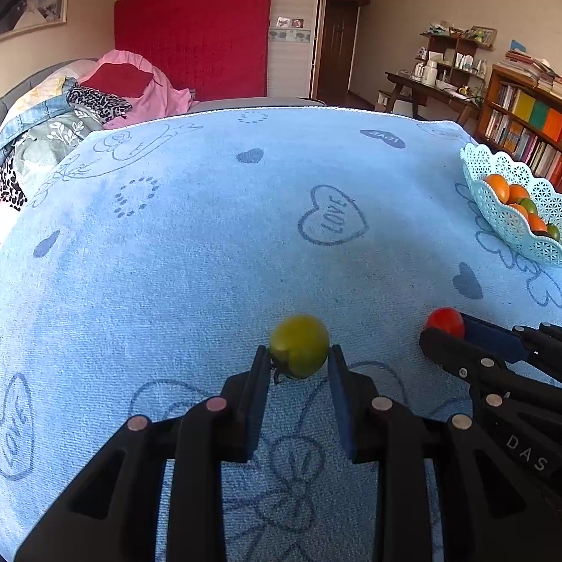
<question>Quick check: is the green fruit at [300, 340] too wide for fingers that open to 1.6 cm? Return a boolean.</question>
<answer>true</answer>
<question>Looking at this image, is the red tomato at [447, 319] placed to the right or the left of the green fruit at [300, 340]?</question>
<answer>right</answer>
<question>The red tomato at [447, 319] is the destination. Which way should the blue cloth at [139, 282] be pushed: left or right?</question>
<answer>right</answer>
